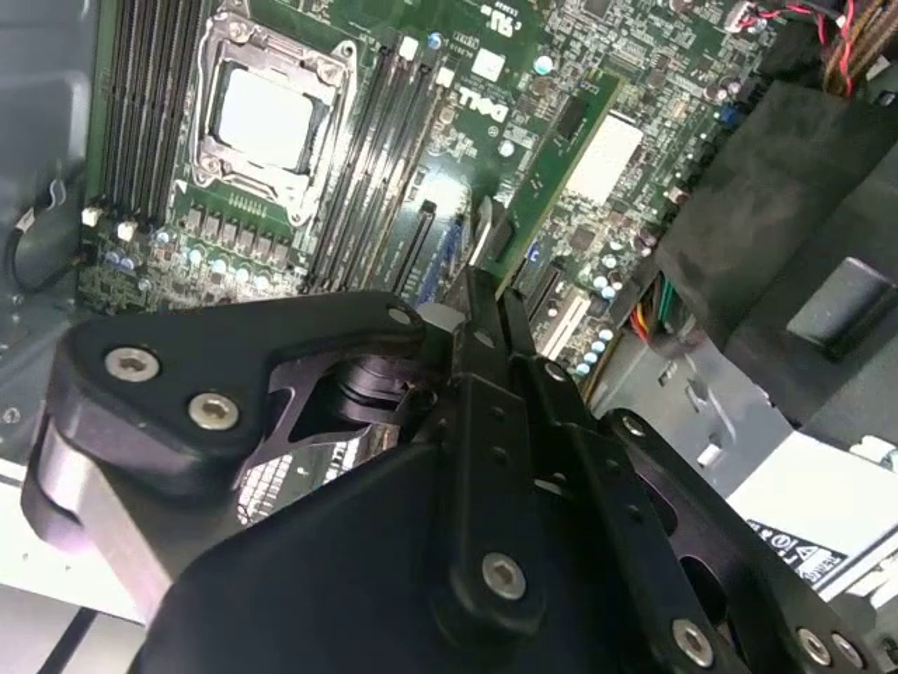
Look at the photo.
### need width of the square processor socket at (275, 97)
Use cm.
7.4 centimeters

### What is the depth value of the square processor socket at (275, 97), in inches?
11.0 inches

